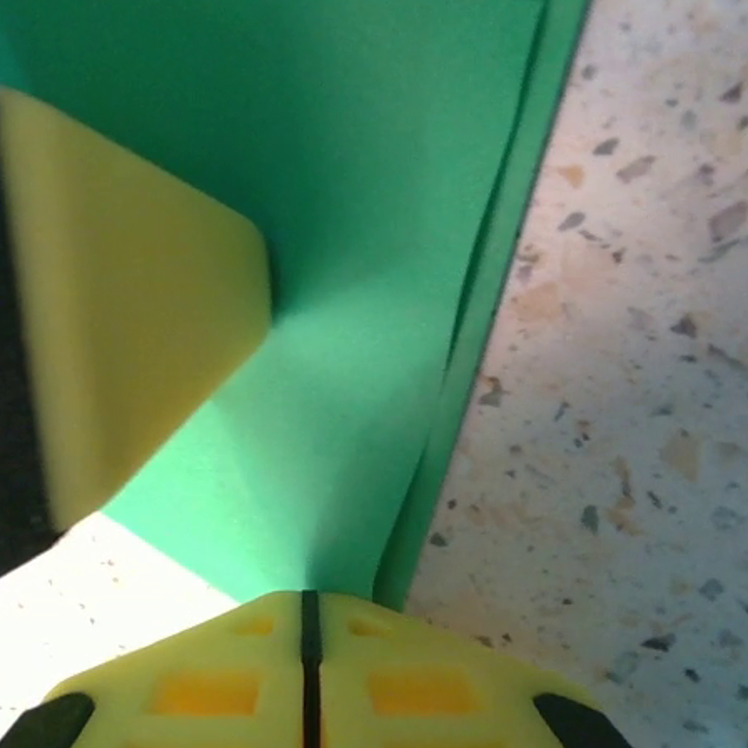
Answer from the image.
How much up-down offset separates the green sheet near x=353, y=112 from the TCP's approach line in the tool frame? up: 0.067 metres
What's the along-axis gap between the gripper tips and the green sheet near x=353, y=112? about 0.011 metres
Compute the lateral displacement of the green sheet near x=353, y=112 from the center of the fingertips. right: 0.004 metres
